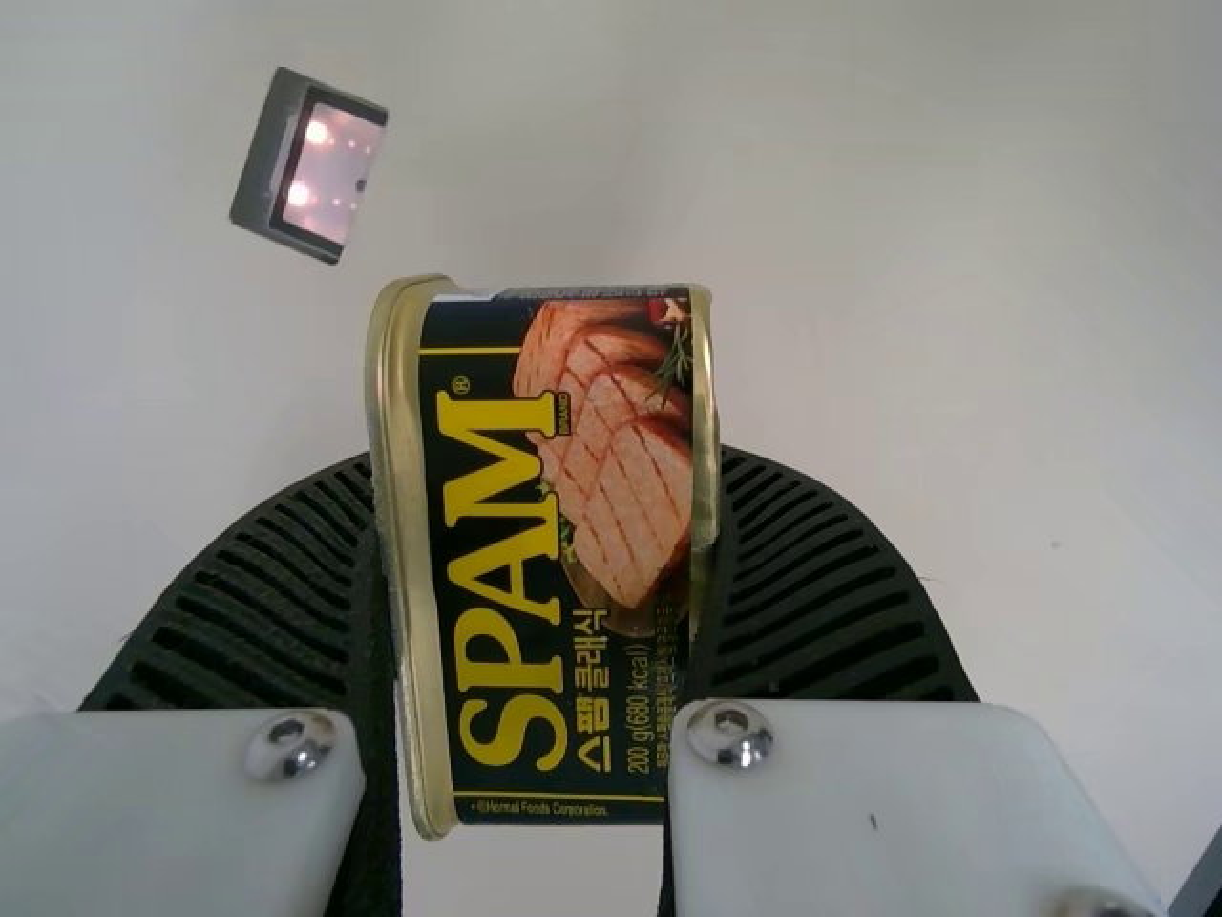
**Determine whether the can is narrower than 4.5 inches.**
yes

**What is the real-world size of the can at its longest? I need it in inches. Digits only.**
3.2

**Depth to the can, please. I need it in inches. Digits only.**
4.1

